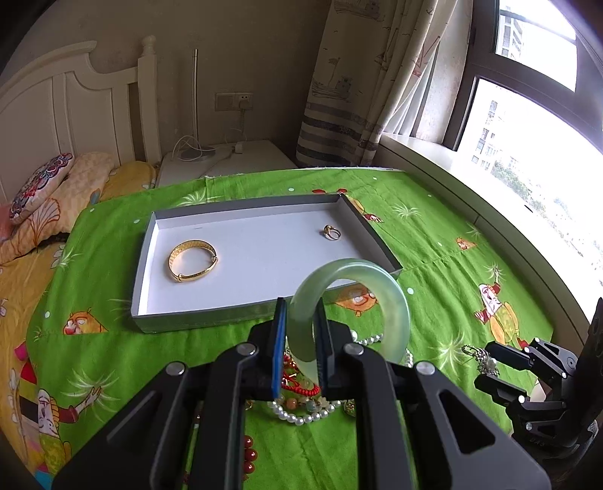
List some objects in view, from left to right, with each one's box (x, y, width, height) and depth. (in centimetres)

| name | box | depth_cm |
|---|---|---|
| white shallow box | [131, 194, 271, 139] | 29.2 |
| white nightstand | [157, 140, 141, 47] | 88.3 |
| gold ring | [168, 240, 50, 42] | 26.1 |
| white pearl necklace | [267, 330, 116, 96] | 14.5 |
| red bead bracelet | [282, 381, 38, 16] | 15.1 |
| white pearl necklace | [350, 330, 63, 38] | 19.7 |

